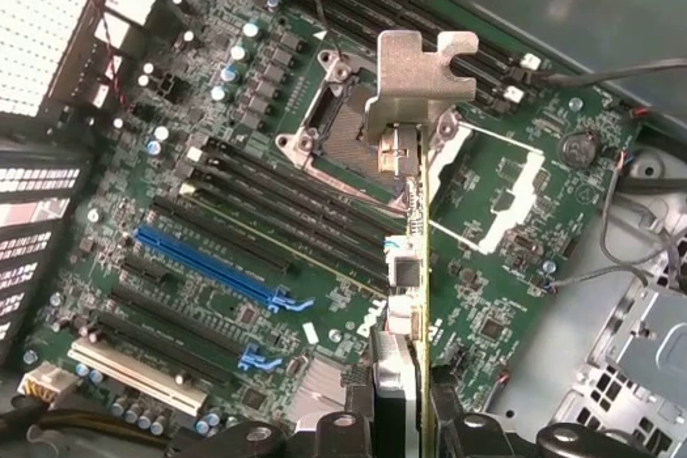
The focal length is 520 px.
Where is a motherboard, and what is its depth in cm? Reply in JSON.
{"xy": [220, 283], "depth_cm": 31.8}
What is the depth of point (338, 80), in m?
0.303
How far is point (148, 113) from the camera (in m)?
0.304
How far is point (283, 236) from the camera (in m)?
0.314
